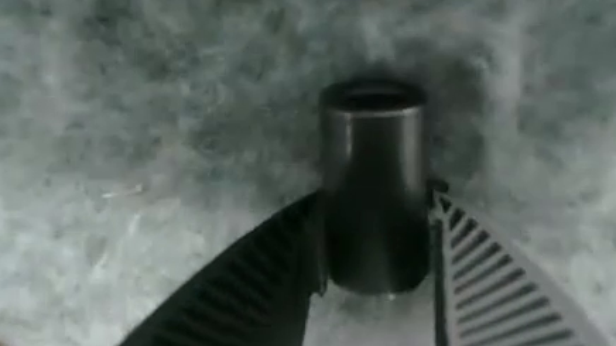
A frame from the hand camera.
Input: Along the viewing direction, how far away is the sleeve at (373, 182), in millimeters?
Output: roughly 105 mm
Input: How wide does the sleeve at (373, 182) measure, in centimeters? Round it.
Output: roughly 2 cm
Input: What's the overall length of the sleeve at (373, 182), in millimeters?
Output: roughly 39 mm
